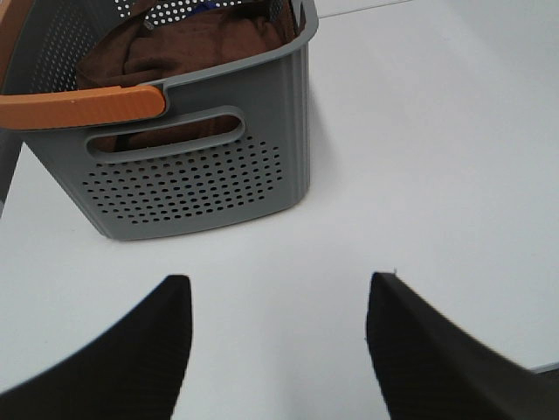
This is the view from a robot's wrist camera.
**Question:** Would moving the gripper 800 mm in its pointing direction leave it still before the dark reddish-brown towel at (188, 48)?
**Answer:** No.

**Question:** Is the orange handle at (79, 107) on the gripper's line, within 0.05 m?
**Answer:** No.

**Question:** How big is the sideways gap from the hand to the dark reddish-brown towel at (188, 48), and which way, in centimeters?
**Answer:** Probably 8.6 cm left.

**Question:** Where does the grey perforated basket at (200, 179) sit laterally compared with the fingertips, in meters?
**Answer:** Probably 0.064 m left.

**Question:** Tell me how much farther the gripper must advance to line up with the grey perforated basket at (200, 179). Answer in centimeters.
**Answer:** Looks like 25.4 cm.

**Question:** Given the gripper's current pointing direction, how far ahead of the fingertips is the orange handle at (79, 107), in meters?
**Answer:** The orange handle at (79, 107): 0.192 m.

